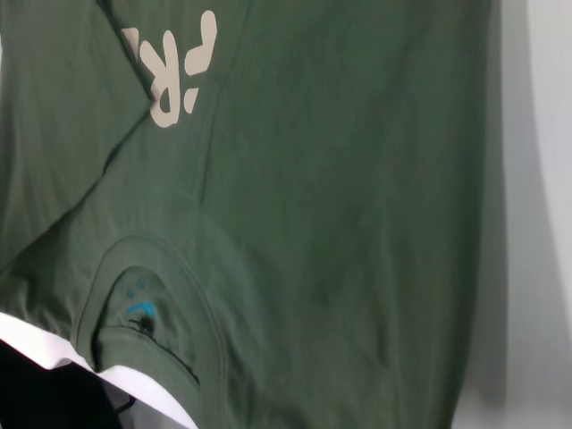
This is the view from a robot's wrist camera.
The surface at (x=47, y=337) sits 19.2 inches from the camera.
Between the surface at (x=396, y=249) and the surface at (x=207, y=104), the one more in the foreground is the surface at (x=396, y=249).
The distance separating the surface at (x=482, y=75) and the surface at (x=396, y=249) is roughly 2.8 inches.
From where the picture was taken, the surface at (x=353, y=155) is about 8.6 inches away.
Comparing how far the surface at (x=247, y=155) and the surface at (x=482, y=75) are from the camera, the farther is the surface at (x=247, y=155).
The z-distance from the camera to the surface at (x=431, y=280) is 7.9 inches.
